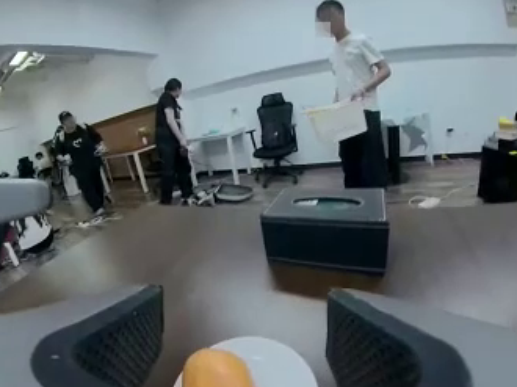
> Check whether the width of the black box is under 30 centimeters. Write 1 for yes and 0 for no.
1
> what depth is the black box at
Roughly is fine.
36 centimeters
